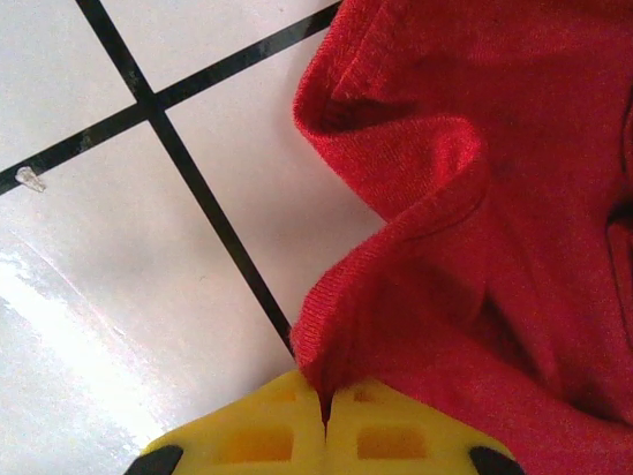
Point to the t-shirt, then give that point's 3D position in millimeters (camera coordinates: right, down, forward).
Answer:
(525,182), at (63, -16, 136)

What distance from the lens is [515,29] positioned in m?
0.115

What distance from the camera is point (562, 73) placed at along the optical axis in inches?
4.92

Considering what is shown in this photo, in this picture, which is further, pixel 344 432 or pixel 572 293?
pixel 572 293

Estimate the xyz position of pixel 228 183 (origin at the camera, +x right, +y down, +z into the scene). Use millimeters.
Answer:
(-21, -13, 107)

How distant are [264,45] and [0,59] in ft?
0.168

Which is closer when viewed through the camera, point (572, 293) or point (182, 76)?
point (182, 76)

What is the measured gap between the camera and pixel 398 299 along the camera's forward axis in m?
0.120

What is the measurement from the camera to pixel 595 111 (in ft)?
0.439

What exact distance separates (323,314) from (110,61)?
66 mm

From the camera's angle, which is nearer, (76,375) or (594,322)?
(76,375)

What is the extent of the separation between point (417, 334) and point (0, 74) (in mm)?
115

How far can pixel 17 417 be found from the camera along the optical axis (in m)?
0.111

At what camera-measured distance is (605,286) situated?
0.516 feet

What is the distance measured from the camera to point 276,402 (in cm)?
7.8

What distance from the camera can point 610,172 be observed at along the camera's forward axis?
0.473 ft

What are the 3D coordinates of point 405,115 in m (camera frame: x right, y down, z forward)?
(0.022, -0.031, 0.115)
